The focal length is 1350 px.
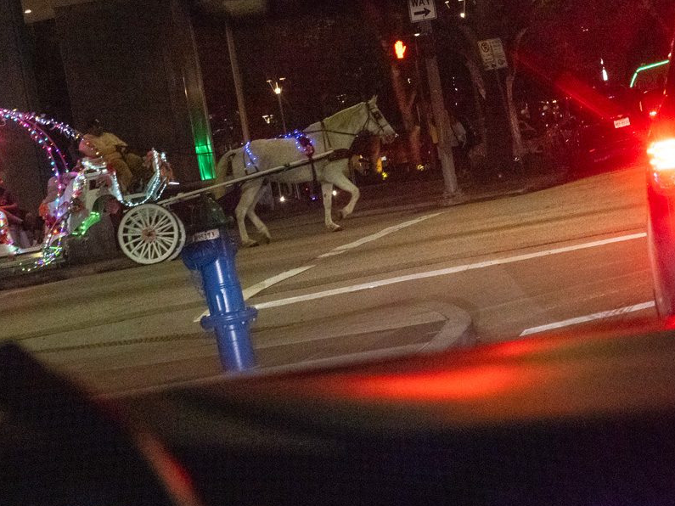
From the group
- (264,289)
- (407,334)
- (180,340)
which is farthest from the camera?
(264,289)

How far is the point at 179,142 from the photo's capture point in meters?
24.3

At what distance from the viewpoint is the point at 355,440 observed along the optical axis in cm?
221

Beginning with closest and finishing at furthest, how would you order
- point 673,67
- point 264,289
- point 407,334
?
point 673,67, point 407,334, point 264,289

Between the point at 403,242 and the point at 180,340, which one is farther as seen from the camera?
the point at 403,242

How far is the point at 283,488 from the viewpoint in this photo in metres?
2.06

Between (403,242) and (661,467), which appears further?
(403,242)

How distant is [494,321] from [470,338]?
3.26 feet

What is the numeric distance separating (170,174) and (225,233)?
40.7 ft

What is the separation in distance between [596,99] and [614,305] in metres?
21.6

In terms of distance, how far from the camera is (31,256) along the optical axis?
49.9ft

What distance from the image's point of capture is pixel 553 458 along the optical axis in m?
2.17

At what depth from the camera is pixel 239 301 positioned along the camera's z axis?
4.99m

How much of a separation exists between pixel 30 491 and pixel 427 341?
4750mm

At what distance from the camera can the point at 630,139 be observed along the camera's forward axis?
72.7 ft

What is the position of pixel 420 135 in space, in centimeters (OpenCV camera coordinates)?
(179, -254, 2934)

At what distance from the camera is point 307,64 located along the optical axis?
1467 inches

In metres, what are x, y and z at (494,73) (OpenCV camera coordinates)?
(3.68, -4.21, 31.98)

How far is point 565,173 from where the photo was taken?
22.3 meters

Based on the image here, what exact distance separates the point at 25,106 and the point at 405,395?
1804 centimetres

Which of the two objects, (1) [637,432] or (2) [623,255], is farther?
(2) [623,255]

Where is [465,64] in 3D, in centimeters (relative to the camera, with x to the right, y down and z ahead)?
(292, -431, 3105)

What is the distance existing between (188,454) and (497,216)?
1336 centimetres
